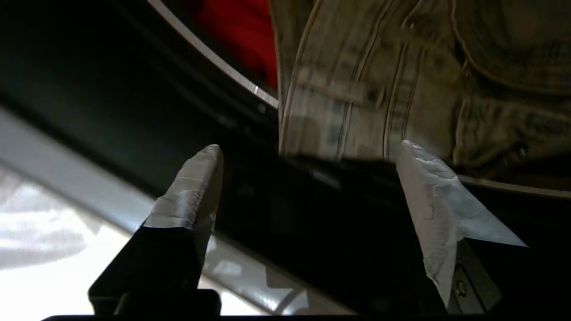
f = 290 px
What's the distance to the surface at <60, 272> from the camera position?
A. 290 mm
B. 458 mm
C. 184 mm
B
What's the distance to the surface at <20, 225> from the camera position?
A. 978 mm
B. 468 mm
B
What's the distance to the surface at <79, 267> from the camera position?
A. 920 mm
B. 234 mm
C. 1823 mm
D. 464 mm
D
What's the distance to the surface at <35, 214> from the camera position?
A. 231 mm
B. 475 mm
B
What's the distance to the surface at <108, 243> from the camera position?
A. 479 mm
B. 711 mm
A
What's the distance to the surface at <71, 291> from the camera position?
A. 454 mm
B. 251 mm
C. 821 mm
A
